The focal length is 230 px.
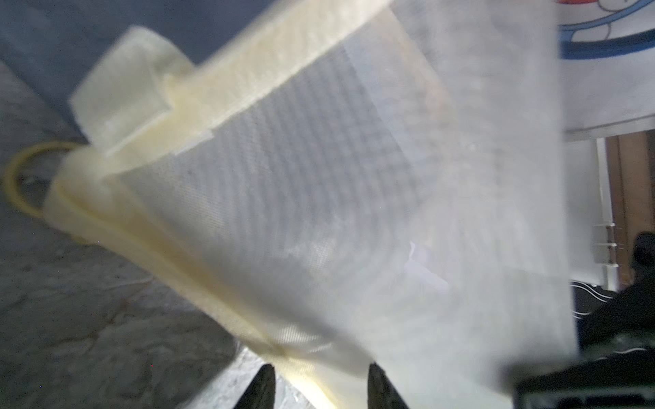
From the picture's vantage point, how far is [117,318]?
3.03 inches

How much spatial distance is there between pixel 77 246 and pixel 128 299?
0.023 m

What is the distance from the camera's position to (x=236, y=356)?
112 mm

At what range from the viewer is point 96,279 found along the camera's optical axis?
74mm

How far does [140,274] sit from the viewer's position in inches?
3.38

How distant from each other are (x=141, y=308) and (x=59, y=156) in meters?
0.052

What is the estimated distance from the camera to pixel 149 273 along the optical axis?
0.088m

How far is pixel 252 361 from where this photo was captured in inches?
4.69

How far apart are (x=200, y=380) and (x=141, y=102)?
10.0 cm

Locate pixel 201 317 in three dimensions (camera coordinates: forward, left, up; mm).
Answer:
(101, 54, -51)

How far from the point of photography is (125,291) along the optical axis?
79 mm

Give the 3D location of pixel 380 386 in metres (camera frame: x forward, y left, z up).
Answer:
(0.079, -0.020, -0.062)

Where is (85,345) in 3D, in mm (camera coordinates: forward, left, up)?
(72, 74, -45)

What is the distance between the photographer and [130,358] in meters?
0.079

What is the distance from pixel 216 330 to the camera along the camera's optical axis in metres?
0.106

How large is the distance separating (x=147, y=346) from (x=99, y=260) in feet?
0.108

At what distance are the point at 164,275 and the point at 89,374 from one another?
0.105 feet
